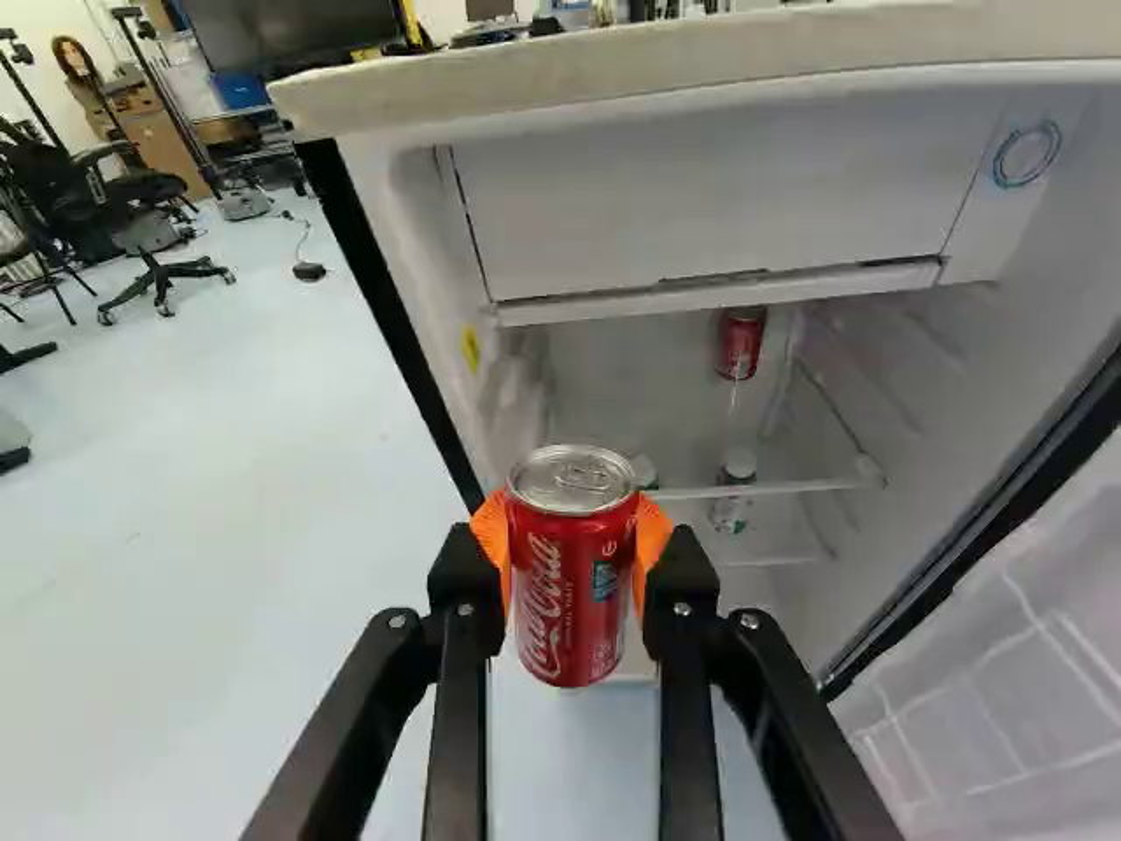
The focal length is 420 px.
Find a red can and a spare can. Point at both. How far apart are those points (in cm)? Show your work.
Red can: at (573, 570), depth ≈ 15.3 cm
Spare can: at (743, 342), depth ≈ 57.8 cm
Gap across the image ≈ 29.3 cm
Depth gap = 57.8 - 15.3 = 42.5 cm
Distance = sqrt(gap across the image^2 + depth gap^2) = sqrt(29.3^2 + 42.5^2) = 51.6 cm
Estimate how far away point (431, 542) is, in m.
0.933
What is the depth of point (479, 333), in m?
0.321
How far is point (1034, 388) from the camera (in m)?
0.291
